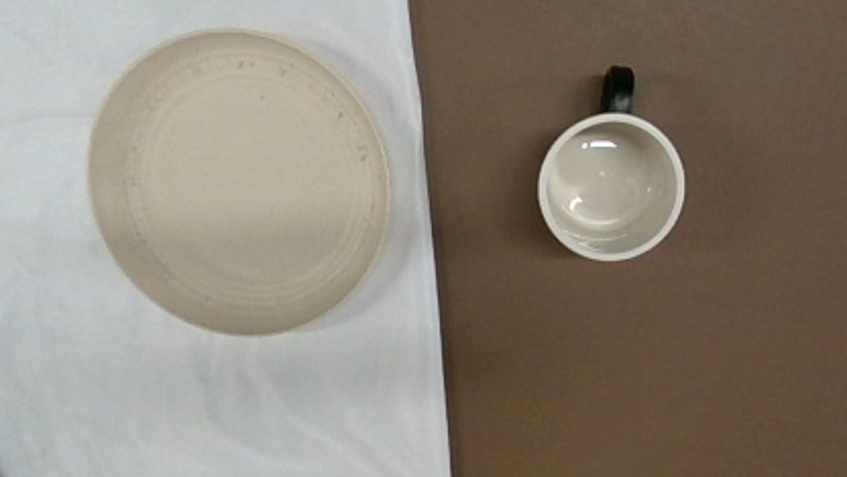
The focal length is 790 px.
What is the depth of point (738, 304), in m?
0.606
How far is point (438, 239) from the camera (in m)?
0.602
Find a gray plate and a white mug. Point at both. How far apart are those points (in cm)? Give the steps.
Gray plate: at (243, 180), depth ≈ 58.6 cm
White mug: at (611, 188), depth ≈ 58.5 cm
Offset across the image ≈ 27.4 cm
Depth offset = 58.6 − 58.5 = 0.1 cm
Straight-line distance = √(offset across the image² + depth offset²) = √(27.4² + 0.1²) = 27.4 cm
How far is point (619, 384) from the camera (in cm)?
62.4
